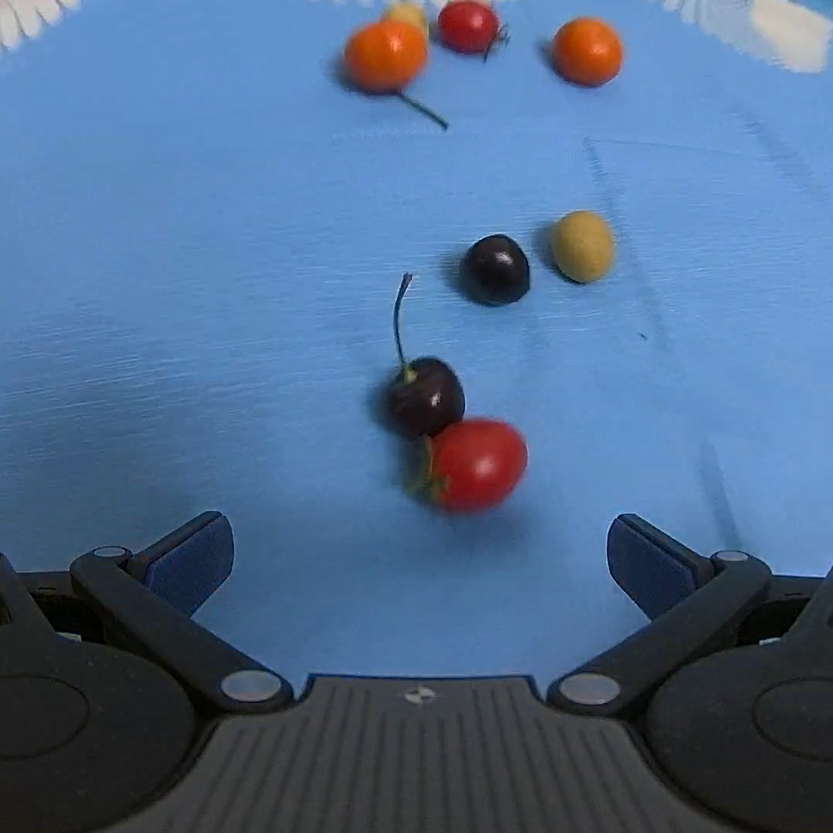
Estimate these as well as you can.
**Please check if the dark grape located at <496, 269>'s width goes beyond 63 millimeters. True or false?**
False.

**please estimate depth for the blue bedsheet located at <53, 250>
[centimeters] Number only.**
19.1

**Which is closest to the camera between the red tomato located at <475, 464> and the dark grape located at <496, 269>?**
red tomato

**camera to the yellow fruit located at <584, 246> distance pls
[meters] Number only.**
0.214

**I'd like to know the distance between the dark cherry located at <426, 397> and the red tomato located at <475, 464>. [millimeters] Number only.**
26

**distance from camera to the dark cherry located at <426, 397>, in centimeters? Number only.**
17.7

